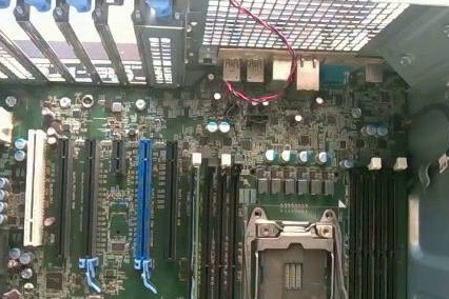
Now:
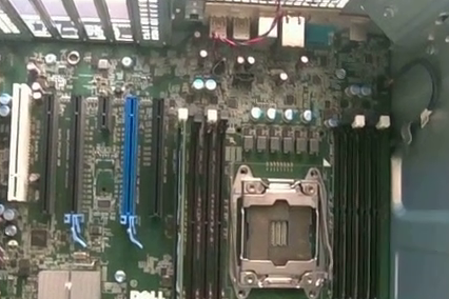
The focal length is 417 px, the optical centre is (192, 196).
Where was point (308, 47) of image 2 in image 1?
[323, 88]
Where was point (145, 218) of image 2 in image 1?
[160, 261]
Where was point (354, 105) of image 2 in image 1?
[370, 145]
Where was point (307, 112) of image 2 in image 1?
[322, 153]
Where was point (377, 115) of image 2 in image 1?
[394, 156]
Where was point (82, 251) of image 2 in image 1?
[97, 294]
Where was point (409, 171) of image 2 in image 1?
[427, 214]
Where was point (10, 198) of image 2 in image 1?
[25, 243]
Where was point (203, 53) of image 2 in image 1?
[217, 95]
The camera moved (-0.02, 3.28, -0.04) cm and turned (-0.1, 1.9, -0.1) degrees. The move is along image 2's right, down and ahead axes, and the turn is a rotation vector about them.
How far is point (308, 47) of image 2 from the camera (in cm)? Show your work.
In image 1: (323, 88)
Lens distortion: small
With the camera's turn undone = (323, 88) rotated by (0.1, -1.9, 0.1) degrees = (308, 88)
Parallax in y = 88 - 47 = 41 px
Pixels from centre = 88 - 196 = -108 px
Depth = (focal length * move down - pixels from centre * move ahead) / parallax = (417 * 3.28 - (-108) * (-0.04)) / 41 = (1367.76 - 4.32) / 41 = 1363.44 / 41 = 33.3 cm
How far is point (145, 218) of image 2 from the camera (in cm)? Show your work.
In image 1: (160, 261)
Lens distortion: small
With the camera's turn undone = (160, 261) rotated by (0.1, -1.9, 0.1) degrees = (146, 260)
Parallax in y = 260 - 218 = 42 px
Pixels from centre = 260 - 196 = 64 px
Depth = (focal length * move down - pixels from centre * move ahead) / parallax = (417 * 3.28 - 64 * (-0.04)) / 42 = (1367.76 - (-2.56)) / 42 = 1370.32 / 42 = 32.6 cm
